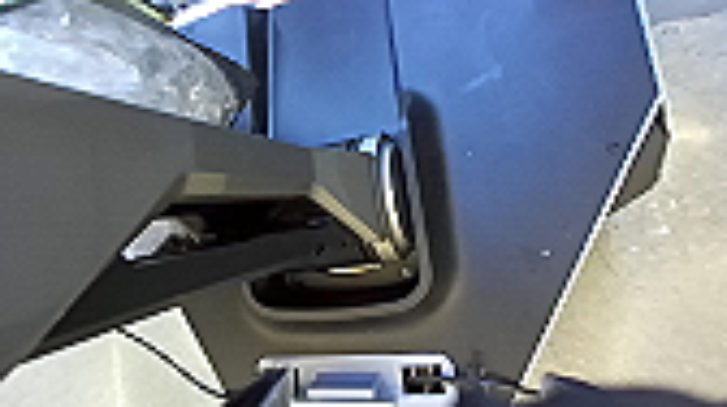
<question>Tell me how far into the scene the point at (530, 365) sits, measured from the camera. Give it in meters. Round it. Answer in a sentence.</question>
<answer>It's roughly 0.35 m from the lens.</answer>
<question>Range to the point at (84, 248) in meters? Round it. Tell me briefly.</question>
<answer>Maybe 0.12 m.</answer>
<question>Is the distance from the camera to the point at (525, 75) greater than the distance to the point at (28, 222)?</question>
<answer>yes</answer>
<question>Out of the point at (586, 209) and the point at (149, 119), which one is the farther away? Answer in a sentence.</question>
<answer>The point at (586, 209) is the farther one.</answer>
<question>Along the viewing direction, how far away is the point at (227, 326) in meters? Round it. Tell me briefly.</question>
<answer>Roughly 0.48 m from the viewpoint.</answer>
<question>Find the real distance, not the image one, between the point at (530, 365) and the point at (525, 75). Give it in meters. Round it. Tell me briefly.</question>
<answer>Close to 0.27 m.</answer>
